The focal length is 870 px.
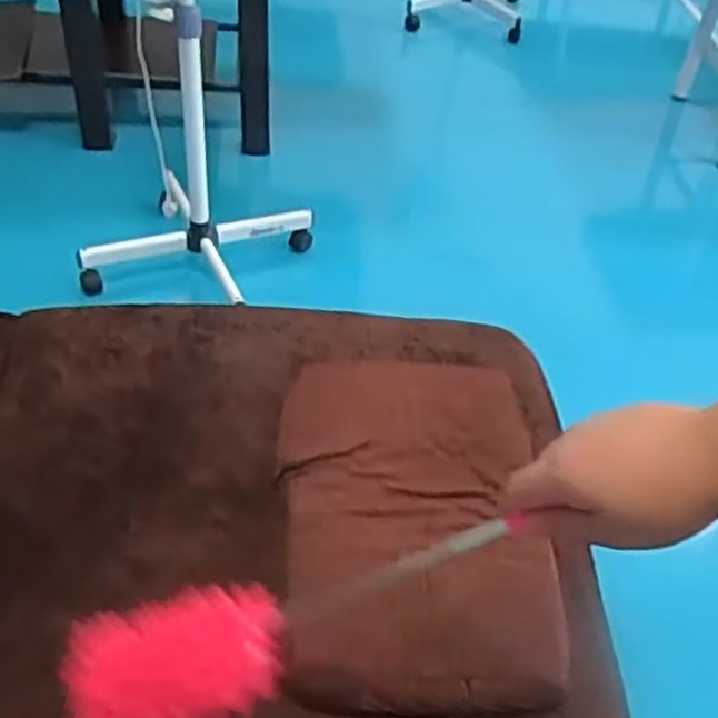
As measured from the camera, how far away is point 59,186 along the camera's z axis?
7.301 ft

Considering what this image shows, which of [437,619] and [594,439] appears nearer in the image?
[594,439]

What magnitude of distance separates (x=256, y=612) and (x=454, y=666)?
272 millimetres

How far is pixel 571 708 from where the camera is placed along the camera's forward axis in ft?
2.483

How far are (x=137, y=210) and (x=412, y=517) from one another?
158.7 cm

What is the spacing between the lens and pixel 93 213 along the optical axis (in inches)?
84.82

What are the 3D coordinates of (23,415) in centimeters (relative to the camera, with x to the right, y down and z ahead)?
(-36.4, 6.4, 94.6)

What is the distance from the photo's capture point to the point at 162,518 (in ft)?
2.854

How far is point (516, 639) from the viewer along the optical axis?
2.505ft

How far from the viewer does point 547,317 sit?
2.616 meters

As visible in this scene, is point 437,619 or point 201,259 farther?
point 201,259

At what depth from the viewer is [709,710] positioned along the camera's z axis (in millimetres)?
1458

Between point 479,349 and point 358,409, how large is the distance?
0.726 ft

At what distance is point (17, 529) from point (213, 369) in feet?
0.933

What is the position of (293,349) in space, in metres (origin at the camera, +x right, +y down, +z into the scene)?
(-0.078, -0.008, 1.051)

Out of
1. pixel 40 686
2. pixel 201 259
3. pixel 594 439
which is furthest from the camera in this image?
pixel 201 259

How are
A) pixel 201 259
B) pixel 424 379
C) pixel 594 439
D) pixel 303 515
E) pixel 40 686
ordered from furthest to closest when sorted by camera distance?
pixel 201 259 → pixel 424 379 → pixel 303 515 → pixel 40 686 → pixel 594 439

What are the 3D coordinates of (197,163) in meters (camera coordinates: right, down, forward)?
(-0.371, -0.441, 2.053)

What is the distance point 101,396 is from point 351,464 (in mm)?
295

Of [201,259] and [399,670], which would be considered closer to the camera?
[399,670]

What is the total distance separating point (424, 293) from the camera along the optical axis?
2.407 meters

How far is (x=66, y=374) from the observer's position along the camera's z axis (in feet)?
3.240

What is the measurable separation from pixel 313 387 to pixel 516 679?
387 mm
